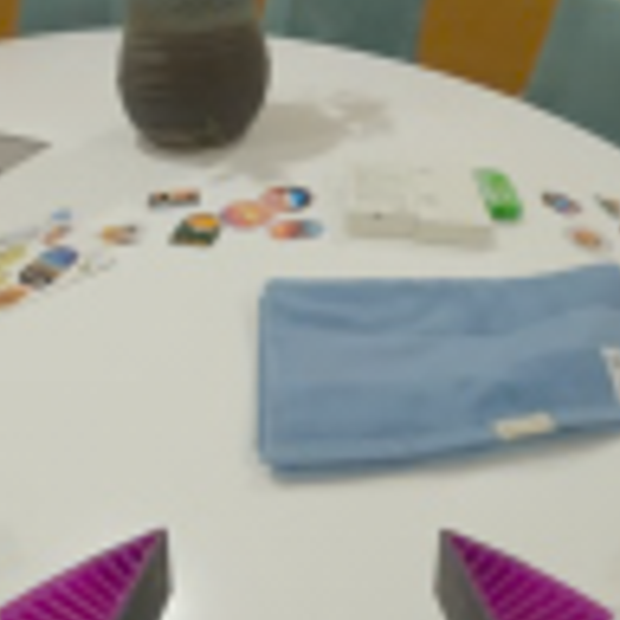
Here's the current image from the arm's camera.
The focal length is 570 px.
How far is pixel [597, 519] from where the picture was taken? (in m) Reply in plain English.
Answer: Seen from the camera, pixel [597, 519] lies at a depth of 0.33m.
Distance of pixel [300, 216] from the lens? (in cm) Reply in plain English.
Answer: The distance from the camera to pixel [300, 216] is 60cm.
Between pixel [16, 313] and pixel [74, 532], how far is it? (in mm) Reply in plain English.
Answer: In the real scene, pixel [74, 532] and pixel [16, 313] are separated by 241mm, point to point.
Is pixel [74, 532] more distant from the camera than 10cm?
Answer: yes
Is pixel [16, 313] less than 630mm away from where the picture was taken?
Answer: yes
